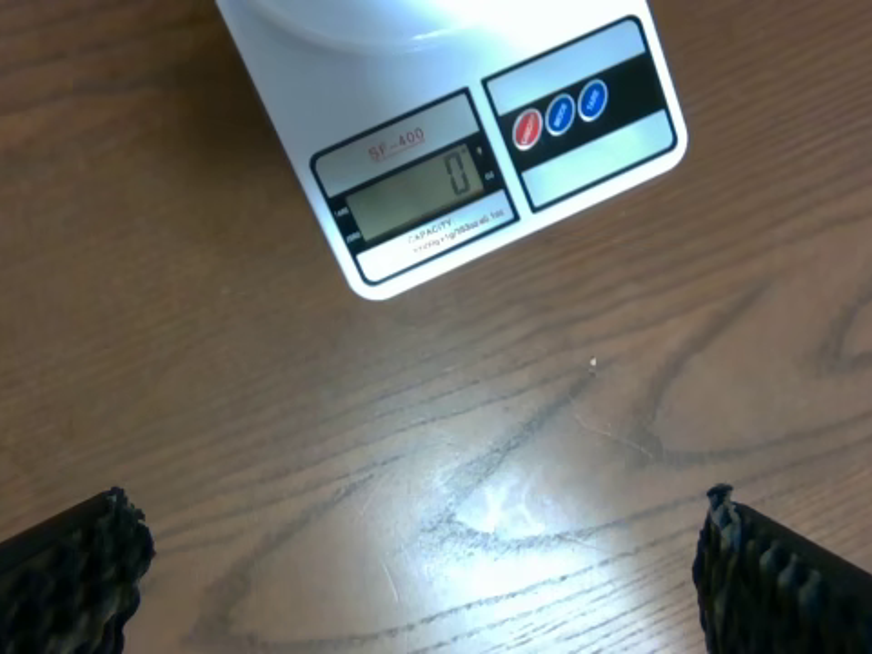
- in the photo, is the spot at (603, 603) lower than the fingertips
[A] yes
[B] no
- A
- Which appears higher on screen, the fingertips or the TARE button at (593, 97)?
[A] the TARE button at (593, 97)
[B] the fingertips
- A
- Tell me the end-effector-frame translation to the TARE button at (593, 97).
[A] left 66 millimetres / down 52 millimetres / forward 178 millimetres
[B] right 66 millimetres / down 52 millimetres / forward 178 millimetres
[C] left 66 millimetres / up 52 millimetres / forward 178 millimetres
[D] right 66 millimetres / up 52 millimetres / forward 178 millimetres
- D
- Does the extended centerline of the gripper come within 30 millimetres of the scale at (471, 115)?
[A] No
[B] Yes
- A
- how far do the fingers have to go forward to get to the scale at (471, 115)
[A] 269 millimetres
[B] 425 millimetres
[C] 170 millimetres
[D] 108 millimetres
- C
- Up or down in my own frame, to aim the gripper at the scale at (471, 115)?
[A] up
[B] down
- A
